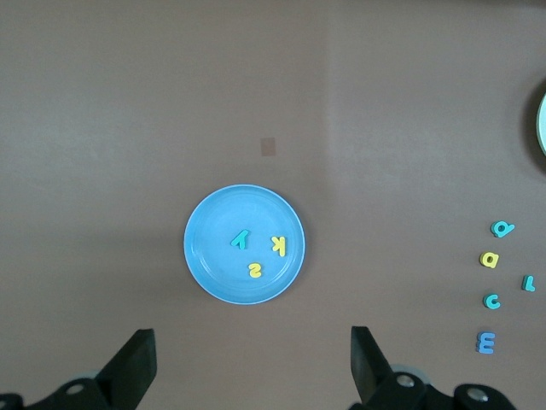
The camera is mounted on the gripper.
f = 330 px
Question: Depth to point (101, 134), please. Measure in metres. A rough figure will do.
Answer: 0.56

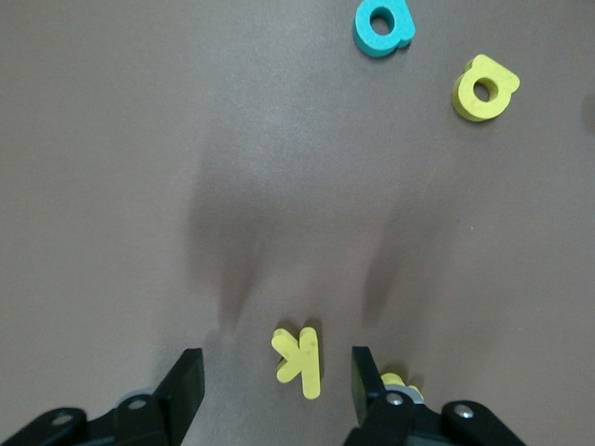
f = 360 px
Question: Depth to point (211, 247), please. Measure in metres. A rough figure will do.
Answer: 0.17

